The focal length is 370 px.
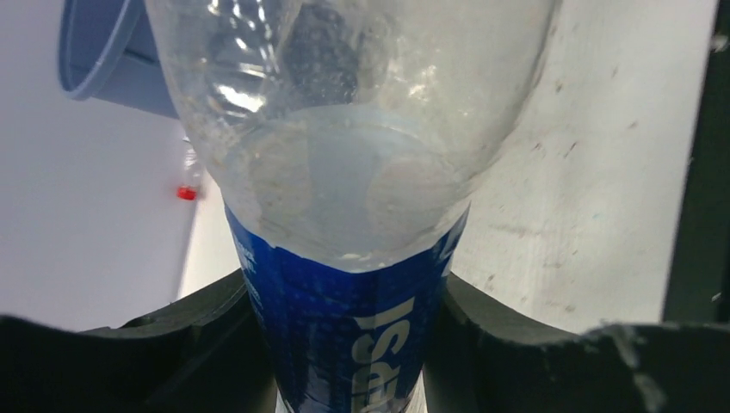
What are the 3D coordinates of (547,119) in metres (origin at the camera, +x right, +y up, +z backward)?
(0.168, 0.084, -0.338)

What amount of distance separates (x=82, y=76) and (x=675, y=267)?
1.870 ft

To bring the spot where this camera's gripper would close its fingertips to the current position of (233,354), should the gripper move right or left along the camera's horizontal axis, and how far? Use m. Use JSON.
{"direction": "left", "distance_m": 0.026}

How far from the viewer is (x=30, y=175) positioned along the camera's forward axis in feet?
1.721

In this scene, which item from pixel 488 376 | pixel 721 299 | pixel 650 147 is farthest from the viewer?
pixel 650 147

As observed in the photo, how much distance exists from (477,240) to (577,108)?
146mm

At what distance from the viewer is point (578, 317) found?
302 mm

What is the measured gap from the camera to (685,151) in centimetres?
27.4

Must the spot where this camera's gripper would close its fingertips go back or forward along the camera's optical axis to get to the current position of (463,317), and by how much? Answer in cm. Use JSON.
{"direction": "back", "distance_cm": 6.8}

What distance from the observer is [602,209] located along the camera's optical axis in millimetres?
302

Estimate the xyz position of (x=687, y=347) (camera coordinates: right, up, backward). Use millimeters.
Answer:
(28, -12, -32)

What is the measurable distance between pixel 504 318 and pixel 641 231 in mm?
277

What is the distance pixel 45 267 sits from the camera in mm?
551

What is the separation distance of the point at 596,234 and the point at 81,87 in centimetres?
44.8

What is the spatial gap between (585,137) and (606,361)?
336 millimetres

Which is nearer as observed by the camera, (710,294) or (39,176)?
(710,294)

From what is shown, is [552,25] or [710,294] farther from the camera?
[552,25]

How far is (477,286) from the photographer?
357mm

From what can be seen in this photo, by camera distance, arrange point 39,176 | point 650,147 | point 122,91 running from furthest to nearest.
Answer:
point 39,176, point 122,91, point 650,147

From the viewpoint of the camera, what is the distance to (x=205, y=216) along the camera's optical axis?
0.683 meters

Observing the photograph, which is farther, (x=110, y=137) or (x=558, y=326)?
(x=110, y=137)

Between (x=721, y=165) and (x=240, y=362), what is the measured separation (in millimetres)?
337

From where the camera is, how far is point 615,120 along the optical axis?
0.304 metres

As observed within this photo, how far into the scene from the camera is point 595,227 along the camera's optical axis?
0.304m

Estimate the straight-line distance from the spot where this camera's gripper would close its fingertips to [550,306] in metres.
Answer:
0.243

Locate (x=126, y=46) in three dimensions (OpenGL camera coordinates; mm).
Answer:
(-185, 129, -287)

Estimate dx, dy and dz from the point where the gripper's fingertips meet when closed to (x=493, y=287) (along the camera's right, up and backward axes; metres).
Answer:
(0.127, -0.055, -0.198)
